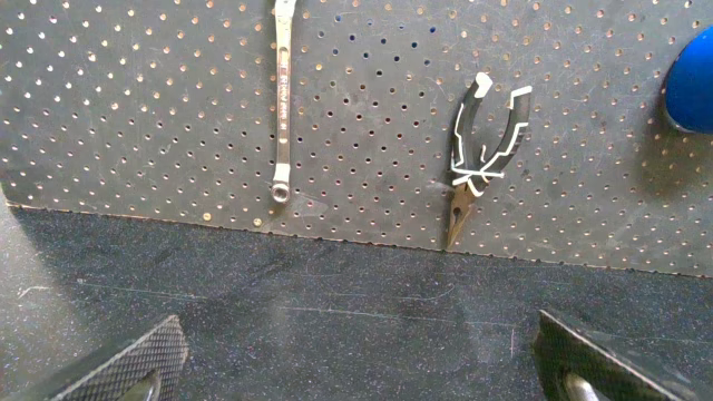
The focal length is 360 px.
<question>Please determine how far apart the blue tape roll @ x=690, y=67 and the wrench @ x=283, y=100 are. Report lengths in millimetres. Digits only.</question>
<answer>333</answer>
<question>How do the blue tape roll @ x=690, y=67 and the surface at x=617, y=167 compare, which is closer to the camera?</question>
<answer>blue tape roll @ x=690, y=67</answer>
<question>how far the surface at x=210, y=76 from the pliers @ x=464, y=128
Report lengths in millimetres. Digits only.</question>
<answer>228</answer>
<question>From the camera, how far is the surface at x=650, y=169? Report lengths in millimetres. Digits only.</question>
<answer>336</answer>
<question>Along the viewing direction, how far away is the wrench @ x=283, y=100? Report lengths in millimetres. Digits only.</question>
<answer>311</answer>
<question>Taking 100 mm as the threshold, is the pliers @ x=464, y=128 beyond it from the camera?</question>
<answer>yes</answer>
<question>How far is the surface at x=202, y=303 from where the picture was taken? Report lengths in millimetres. Digits only.</question>
<answer>292</answer>
